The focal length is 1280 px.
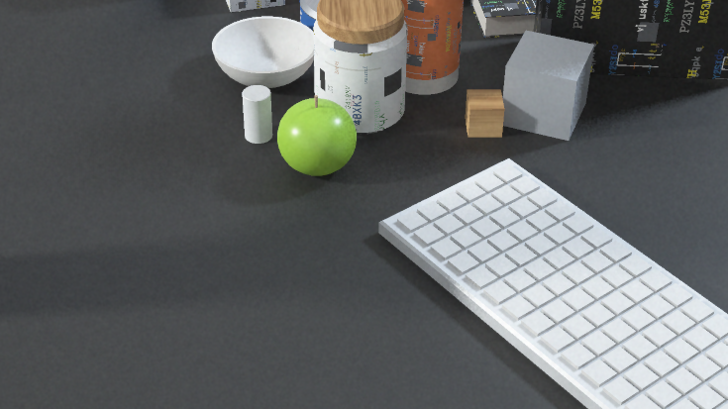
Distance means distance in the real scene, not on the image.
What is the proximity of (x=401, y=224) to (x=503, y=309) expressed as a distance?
111 mm

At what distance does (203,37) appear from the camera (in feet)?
3.810

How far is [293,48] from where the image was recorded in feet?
3.696

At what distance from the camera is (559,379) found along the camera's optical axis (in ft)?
2.725

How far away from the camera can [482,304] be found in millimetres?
873

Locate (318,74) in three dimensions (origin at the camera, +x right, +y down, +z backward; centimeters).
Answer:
(-3.7, -10.4, -102.9)

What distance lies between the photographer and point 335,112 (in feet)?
3.208

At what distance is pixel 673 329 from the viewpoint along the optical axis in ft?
2.799

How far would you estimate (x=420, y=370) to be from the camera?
84.4cm

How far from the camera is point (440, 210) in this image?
94.6 centimetres

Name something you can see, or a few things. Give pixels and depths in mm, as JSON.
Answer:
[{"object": "cylinder", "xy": [258, 114], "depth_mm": 1017}, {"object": "keyboard", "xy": [609, 322], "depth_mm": 861}, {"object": "bowl", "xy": [264, 51], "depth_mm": 1132}, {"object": "cube", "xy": [484, 113], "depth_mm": 1031}]

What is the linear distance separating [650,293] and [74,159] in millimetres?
459

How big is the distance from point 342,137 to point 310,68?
0.547ft

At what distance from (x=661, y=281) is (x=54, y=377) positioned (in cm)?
41.6

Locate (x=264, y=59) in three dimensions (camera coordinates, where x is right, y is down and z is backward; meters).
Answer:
(-0.087, -0.127, -1.125)
